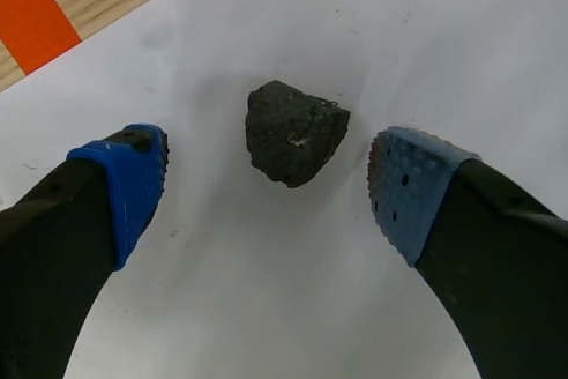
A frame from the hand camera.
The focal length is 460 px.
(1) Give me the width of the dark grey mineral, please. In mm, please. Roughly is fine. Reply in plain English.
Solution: About 23 mm, judging by the image.
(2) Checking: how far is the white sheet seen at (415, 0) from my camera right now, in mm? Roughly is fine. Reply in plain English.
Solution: That's 106 mm.
